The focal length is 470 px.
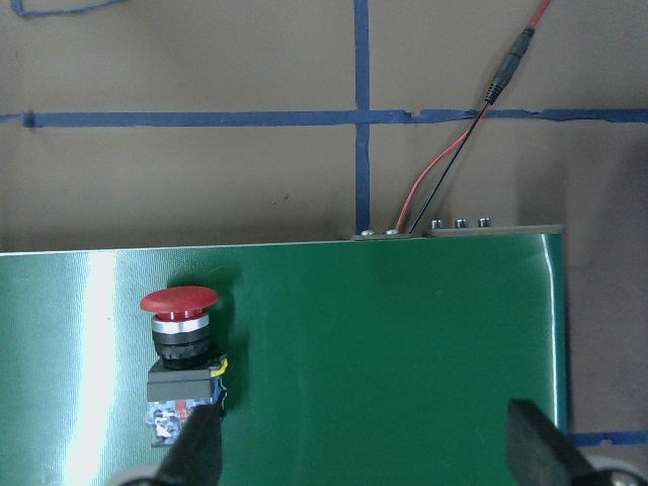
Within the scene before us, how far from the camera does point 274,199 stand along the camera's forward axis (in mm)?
338

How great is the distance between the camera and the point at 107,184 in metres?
0.334

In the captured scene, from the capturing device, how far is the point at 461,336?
0.275m

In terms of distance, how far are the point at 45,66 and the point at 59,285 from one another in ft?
0.552

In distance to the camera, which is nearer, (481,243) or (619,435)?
(481,243)

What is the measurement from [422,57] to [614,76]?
142 mm

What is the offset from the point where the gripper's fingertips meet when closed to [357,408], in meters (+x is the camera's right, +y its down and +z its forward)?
(0.007, 0.038, 0.113)

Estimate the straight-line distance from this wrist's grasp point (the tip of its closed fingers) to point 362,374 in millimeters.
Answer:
115

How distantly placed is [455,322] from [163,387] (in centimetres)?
16.7

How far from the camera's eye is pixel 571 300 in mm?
345

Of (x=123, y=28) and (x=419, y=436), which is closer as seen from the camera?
(x=419, y=436)

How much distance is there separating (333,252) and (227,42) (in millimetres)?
177

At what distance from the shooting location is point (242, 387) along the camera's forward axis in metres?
0.271

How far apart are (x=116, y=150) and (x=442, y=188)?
0.234 metres

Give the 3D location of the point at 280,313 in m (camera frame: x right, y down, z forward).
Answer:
(-0.026, 0.041, 0.271)

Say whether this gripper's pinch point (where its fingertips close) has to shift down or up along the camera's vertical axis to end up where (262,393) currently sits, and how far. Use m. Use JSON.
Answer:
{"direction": "down", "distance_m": 0.029}

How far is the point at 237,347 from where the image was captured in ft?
0.888

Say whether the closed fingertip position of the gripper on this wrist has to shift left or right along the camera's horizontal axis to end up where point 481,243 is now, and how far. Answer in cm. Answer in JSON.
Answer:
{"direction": "right", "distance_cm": 7.8}

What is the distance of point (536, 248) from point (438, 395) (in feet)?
0.337

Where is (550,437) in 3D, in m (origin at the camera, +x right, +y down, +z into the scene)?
(0.057, 0.050, 0.120)

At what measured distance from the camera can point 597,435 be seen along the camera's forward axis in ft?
1.143

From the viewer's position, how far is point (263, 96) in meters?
0.336

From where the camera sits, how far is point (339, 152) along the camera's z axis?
1.110 feet

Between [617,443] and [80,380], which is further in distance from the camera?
[617,443]

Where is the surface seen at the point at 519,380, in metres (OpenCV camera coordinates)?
(0.114, 0.081, 0.277)
